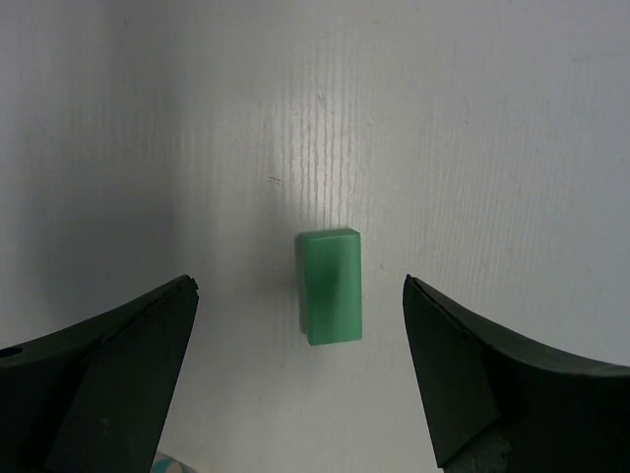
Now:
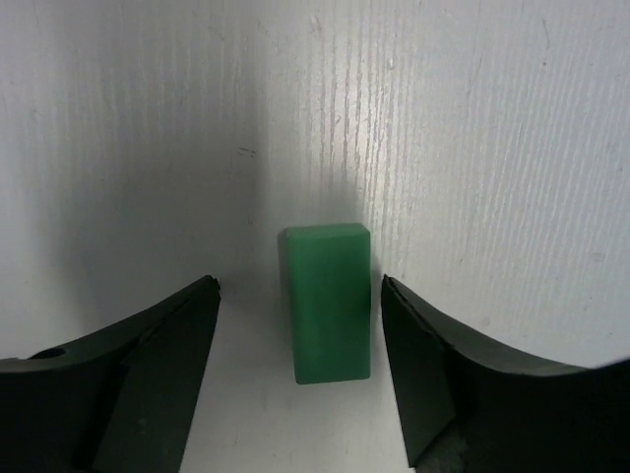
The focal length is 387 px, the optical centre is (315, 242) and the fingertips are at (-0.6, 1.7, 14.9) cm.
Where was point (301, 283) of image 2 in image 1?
[313, 271]
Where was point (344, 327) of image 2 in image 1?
[344, 302]
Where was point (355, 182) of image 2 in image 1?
[348, 200]
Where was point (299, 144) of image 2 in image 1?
[309, 174]
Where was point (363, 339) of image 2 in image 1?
[357, 310]
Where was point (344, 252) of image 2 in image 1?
[342, 249]
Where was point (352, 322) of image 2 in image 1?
[349, 299]
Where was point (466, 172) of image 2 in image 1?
[421, 193]
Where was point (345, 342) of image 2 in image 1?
[344, 313]
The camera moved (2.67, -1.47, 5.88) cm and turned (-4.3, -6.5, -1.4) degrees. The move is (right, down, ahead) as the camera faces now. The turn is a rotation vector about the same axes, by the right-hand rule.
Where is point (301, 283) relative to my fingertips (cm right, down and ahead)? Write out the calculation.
In image 1: (313, 271)
Lens distortion: small
Without the rotation = (313, 271) rotated by (4.3, 6.5, 1.4) degrees = (357, 242)
Shift in x = 357 − 301 = 56 px
Pixels from centre = 357 − 315 = 42 px
Depth = (focal length × move right − pixels from centre × move ahead) / shift = (387 × 2.67 − 42 × 5.88) / 56 = (1033.29 − 246.96) / 56 = 786.33 / 56 = 14.0 cm
Right of the camera = (x − centre x) × depth / focal length = (301 − 315) × 14.0 / 387 = -0.5 cm
Down from the camera = (y − centre y) × depth / focal length = (283 − 242) × 14.0 / 387 = 1.5 cm
Offset = (right, down, depth) − fingertips = (-0.5, 1.5, 14.0) − (-0.6, 1.7, 14.9) = (0.1, -0.2, -0.9) cm
Between the fingers? yes
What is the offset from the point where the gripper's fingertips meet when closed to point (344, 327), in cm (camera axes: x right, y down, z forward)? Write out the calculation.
In image 1: (344, 302)
Lens distortion: small
Without the rotation = (344, 302) rotated by (4.3, 6.5, 1.4) degrees = (387, 274)
Shift in y = 274 − 327 = -53 px
Pixels from centre = 274 − 242 = 32 px
Depth = (focal length × move down − pixels from centre × move ahead) / shift = (387 × (-1.47) − 32 × 5.88) / (-53) = (-568.89 − 188.16) / (-53) = -757.05 / (-53) = 14.3 cm
Right of the camera = (x − centre x) × depth / focal length = (344 − 315) × 14.3 / 387 = 1.1 cm
Down from the camera = (y − centre y) × depth / focal length = (327 − 242) × 14.3 / 387 = 3.1 cm
Offset = (right, down, depth) − fingertips = (1.1, 3.1, 14.3) − (-0.6, 1.7, 14.9) = (1.7, 1.4, -0.6) cm
Between the fingers? yes
